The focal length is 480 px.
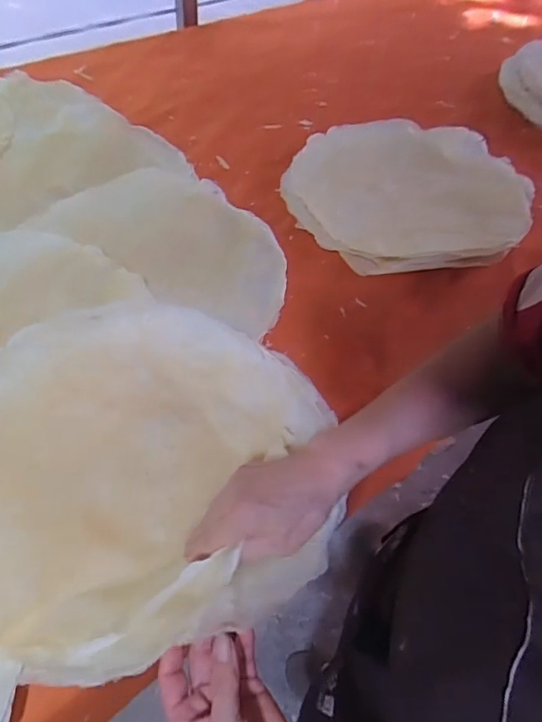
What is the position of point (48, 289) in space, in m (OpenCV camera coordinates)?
(-0.278, -0.090, 0.598)

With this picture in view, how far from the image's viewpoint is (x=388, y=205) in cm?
78.2

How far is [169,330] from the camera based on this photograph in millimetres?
541

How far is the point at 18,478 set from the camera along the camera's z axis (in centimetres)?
43.1

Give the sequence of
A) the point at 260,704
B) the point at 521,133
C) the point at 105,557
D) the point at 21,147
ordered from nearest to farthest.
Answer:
the point at 260,704 → the point at 105,557 → the point at 21,147 → the point at 521,133

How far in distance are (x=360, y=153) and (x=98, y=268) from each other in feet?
1.605

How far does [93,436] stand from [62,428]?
3.1cm

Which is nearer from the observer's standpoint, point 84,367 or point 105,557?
point 105,557

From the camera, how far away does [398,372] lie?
581 mm

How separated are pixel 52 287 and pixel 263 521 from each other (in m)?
0.423

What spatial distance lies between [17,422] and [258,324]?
0.291 meters

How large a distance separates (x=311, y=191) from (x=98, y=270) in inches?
13.68

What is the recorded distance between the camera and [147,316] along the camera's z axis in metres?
0.542

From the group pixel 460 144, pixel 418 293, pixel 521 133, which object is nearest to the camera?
pixel 418 293

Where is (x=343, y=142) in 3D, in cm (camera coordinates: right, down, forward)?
(12.4, -37.7, 84.5)

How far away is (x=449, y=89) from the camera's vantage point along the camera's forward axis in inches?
41.07

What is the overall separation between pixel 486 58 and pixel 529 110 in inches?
11.03

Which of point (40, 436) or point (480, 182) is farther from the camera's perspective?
point (480, 182)

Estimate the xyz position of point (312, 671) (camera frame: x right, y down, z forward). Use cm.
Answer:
(9.4, 69.9, 107.1)

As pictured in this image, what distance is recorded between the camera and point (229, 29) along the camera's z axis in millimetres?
1133

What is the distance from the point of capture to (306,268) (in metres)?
0.677

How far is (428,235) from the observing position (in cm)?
73.9

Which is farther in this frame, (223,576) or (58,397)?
(58,397)
